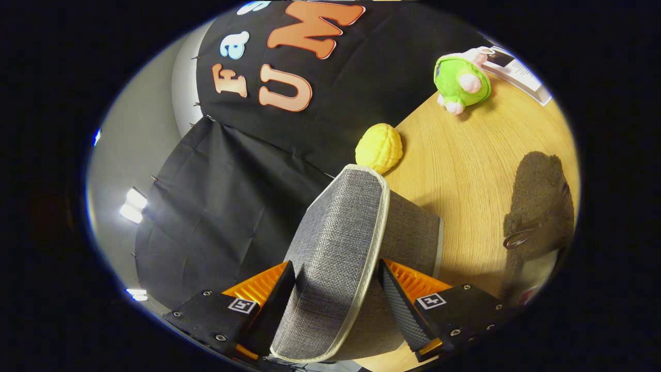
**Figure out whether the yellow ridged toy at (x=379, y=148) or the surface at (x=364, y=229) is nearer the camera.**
The surface at (x=364, y=229), by the look of it.

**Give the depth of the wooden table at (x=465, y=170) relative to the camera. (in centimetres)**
Roughly 21.8 centimetres.

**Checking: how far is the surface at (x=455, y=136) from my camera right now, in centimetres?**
26.2 centimetres or so.

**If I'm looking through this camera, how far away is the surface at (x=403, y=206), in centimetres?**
Roughly 18.0 centimetres from the viewpoint.

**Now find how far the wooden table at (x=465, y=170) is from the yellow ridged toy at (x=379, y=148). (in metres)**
0.233 metres or so.

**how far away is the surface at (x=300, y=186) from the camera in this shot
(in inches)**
Around 39.7 inches.

